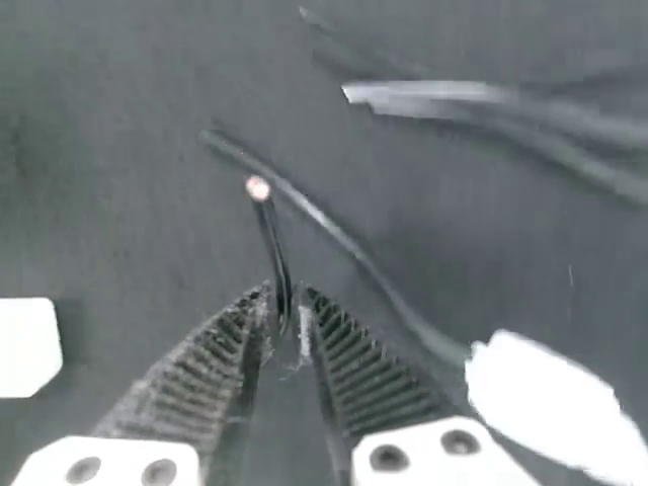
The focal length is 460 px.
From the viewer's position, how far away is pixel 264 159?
0.569 feet

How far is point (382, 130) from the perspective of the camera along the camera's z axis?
0.171m

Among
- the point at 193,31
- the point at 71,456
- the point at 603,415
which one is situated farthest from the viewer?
the point at 603,415

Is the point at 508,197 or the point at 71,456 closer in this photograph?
the point at 71,456

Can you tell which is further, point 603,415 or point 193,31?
point 603,415

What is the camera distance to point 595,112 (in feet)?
0.557

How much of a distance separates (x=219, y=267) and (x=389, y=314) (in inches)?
2.79

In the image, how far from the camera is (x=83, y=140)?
0.564 ft

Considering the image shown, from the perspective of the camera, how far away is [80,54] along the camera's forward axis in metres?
0.165

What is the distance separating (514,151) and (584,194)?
32mm

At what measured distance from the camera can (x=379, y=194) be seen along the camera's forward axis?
6.94 inches

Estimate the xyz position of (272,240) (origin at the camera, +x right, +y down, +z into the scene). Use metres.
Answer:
(-0.018, 0.002, 0.180)

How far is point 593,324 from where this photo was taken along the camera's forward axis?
0.613ft

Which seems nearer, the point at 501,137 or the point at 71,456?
the point at 71,456

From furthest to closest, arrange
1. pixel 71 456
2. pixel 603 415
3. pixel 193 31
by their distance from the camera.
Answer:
1. pixel 603 415
2. pixel 193 31
3. pixel 71 456

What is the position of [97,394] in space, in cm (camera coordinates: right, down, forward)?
(-9.3, 6.6, 19.4)

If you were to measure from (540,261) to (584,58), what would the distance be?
3.00 inches

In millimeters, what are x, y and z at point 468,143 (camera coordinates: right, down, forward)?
(56, -35, 172)

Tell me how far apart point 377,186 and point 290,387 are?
9.1cm

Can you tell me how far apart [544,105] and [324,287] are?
10.6 centimetres

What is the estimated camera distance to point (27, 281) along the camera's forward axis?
0.602 ft

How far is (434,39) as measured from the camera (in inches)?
6.47

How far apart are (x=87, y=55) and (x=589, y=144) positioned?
18.6 cm
